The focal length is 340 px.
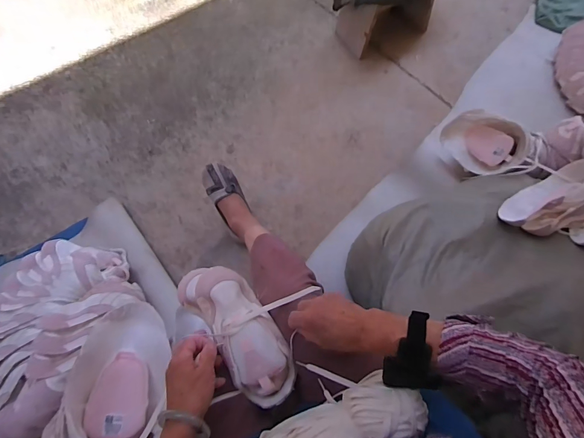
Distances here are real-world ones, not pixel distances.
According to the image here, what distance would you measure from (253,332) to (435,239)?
18.54 inches

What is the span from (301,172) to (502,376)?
2.680 feet

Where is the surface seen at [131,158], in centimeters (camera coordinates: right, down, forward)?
(-52.9, -20.0, 113.0)

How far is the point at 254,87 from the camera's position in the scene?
124.0 cm

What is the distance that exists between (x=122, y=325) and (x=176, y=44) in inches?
47.85

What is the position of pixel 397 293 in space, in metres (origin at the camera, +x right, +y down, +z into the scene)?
(0.218, 0.154, 0.706)

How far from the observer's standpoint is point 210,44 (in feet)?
4.42

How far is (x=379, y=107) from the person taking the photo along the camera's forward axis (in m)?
1.17

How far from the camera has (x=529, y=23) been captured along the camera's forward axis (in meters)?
1.36

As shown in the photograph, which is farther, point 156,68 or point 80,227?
point 156,68

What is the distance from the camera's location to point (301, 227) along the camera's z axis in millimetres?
1000

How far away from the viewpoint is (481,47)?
132.0 centimetres

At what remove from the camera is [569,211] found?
0.72 meters

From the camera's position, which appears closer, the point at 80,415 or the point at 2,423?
the point at 80,415

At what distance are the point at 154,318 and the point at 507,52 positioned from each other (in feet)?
4.89

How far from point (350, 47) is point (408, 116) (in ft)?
1.19

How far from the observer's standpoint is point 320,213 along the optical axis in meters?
1.01

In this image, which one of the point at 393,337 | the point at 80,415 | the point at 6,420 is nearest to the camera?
the point at 393,337

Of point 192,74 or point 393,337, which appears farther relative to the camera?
point 192,74

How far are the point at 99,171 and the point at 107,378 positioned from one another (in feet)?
2.70

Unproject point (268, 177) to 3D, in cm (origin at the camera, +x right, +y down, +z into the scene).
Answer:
(-7.3, -13.1, 108.2)

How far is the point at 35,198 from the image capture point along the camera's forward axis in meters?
1.07

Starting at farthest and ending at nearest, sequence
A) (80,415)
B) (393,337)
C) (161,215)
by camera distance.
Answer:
(161,215)
(80,415)
(393,337)
